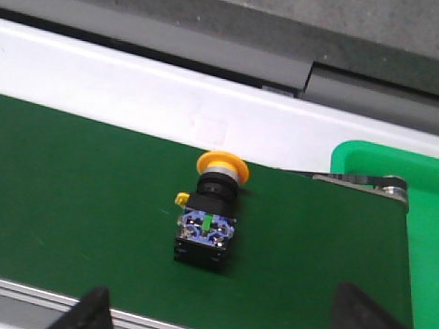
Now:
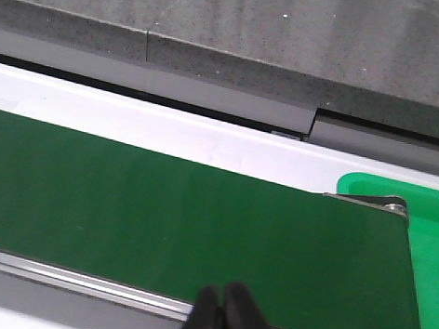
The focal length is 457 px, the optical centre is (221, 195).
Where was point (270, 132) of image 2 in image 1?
[260, 87]
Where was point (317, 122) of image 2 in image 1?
[313, 76]
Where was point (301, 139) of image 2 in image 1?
[296, 96]
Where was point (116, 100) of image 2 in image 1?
[86, 51]
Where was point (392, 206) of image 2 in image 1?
[390, 190]
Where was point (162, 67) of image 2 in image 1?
[136, 11]
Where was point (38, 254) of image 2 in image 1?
out of view
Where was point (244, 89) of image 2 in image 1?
[230, 38]
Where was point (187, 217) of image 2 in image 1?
[156, 211]
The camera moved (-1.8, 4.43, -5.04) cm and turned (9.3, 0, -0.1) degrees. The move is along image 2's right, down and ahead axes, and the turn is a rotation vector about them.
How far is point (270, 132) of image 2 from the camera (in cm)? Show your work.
Same point in image 1: (260, 87)
Lens distortion: small
With the camera's turn undone = (260, 87) rotated by (-9.3, 0, 0.1) degrees = (259, 163)
Parallax in y = 163 - 132 = 31 px
Pixels from centre = 163 - 195 = -32 px
Depth = (focal length × move down - pixels from centre × move ahead) / parallax = (457 × 4.43 - (-32) × (-5.04)) / 31 = (2024.51 - 161.28) / 31 = 1863.23 / 31 = 60.1 cm
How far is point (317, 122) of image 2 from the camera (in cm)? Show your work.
Same point in image 1: (313, 76)
Lens distortion: small
With the camera's turn undone = (313, 76) rotated by (-9.3, 0, 0.1) degrees = (311, 153)
Parallax in y = 153 - 122 = 31 px
Pixels from centre = 153 - 195 = -42 px
Depth = (focal length × move down - pixels from centre × move ahead) / parallax = (457 × 4.43 - (-42) × (-5.04)) / 31 = (2024.51 - 211.68) / 31 = 1812.83 / 31 = 58.5 cm
